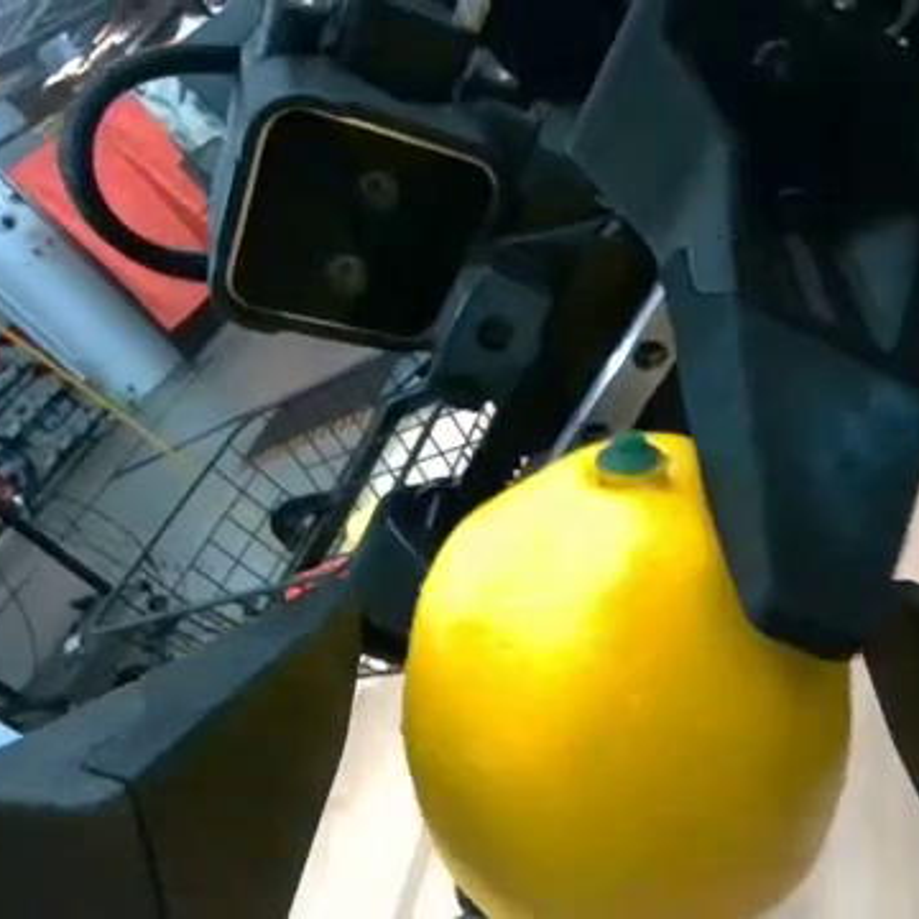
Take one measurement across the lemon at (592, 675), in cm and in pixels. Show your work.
Actual span ≈ 4.6 cm
Opposite edges: (407, 675), (848, 675)
Span in pixels = 848 - 407 = 441 px
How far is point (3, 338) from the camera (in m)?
5.427
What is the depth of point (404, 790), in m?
0.450
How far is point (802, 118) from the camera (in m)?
0.102
